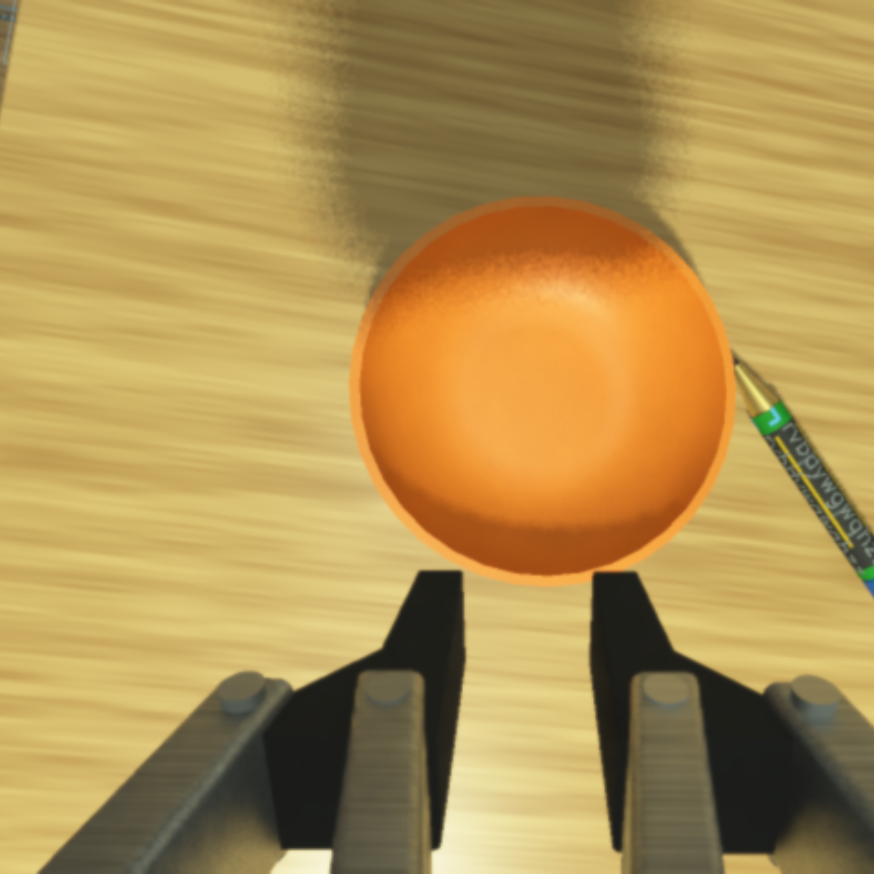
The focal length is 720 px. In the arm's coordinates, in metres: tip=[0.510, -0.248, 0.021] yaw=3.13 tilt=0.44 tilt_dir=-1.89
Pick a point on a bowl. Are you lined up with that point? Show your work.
Bowl: pixel (541, 390)
Going straight down, the gripper lands at: (473, 542)
Error right in the image ≈ 0.023 m
Error up in the image ≈ 0.048 m
Image right, in the arm's axes = (cos(yaw), sin(yaw)) = (cos(3.13), sin(3.13)) = (-1.000, 0.012)
Image up, in the arm's axes = (-sin(yaw), cos(yaw)) = (-0.012, -1.000)
Move = error right × image right + error up × image up = 0.023 × (-1.000, 0.012) + 0.048 × (-0.012, -1.000) = (-0.024, -0.048) m
New position = tip + move = (0.510, -0.248) + (-0.024, -0.048) = (0.486, -0.296) m
Distance to move = √((-0.024)² + (-0.048)²) = 0.054 m
Lined up (within 0.02 m)? 0.054 ≥ 0.02, so no
